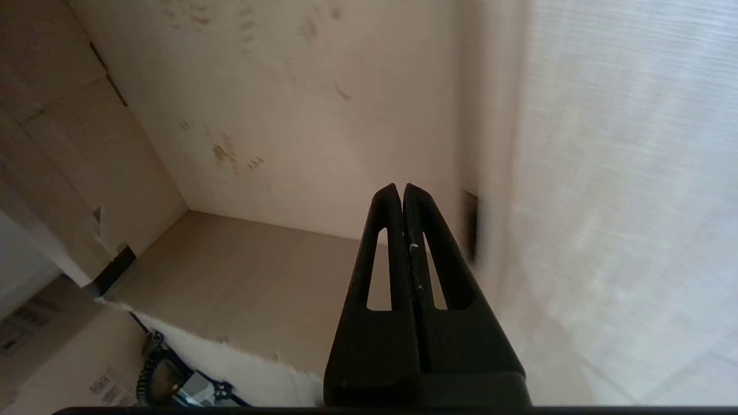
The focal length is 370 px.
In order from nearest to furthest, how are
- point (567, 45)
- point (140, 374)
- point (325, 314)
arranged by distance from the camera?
point (567, 45) < point (325, 314) < point (140, 374)

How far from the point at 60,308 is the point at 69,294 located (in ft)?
0.097

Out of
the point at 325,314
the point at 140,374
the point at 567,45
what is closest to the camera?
the point at 567,45

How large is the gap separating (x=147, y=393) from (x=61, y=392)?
159 mm

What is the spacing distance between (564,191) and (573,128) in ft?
0.139

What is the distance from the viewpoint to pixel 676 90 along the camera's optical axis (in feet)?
0.543

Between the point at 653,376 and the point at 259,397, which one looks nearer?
the point at 653,376

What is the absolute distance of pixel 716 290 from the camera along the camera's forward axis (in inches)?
8.91

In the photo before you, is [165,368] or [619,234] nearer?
[619,234]

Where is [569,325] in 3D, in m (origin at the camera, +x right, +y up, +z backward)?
(0.158, -0.093, -0.296)

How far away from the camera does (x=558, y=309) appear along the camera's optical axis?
289mm

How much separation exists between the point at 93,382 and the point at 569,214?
83.6cm

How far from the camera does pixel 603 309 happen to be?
0.889 ft

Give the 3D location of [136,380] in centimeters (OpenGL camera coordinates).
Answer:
(-48.4, -35.2, -75.9)

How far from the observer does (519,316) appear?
1.022 ft

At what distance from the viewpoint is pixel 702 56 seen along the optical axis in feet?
0.505

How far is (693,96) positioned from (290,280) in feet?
0.844

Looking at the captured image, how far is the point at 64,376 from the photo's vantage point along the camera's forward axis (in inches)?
24.67

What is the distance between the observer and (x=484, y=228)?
26.2 centimetres

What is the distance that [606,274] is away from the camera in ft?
0.818

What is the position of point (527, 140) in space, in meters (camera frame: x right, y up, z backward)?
(0.087, 0.039, -0.208)

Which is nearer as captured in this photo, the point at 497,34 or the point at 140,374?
the point at 497,34

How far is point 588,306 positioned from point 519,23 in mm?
211
